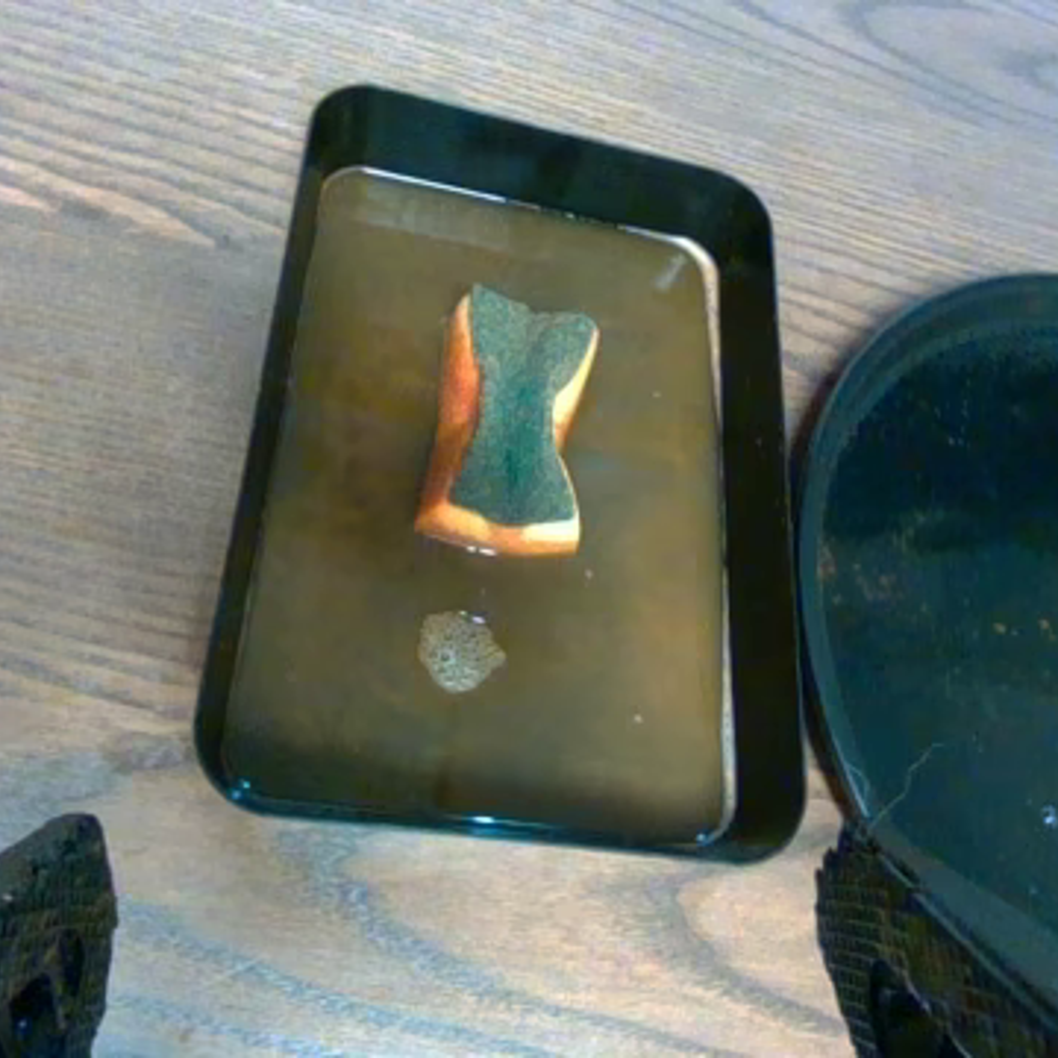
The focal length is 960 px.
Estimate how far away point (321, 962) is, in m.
0.282
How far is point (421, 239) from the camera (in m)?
0.383
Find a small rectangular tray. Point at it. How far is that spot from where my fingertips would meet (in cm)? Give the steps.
Where the fingertips would meet: at (459, 869), depth ~ 9.5 cm
Small rectangular tray: at (392, 133), depth ~ 37.3 cm
Forward = object depth - fingertip depth = 37.3 - 9.5 = 27.8 cm
Right of the fingertips ~ -2.9 cm
Down from the fingertips ~ -18.9 cm
Straight-line distance = sqrt(forward**2 + right**2 + down**2) = sqrt(27.8**2 + (-2.9)**2 + (-18.9)**2) = 33.7 cm
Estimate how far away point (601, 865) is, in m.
0.313
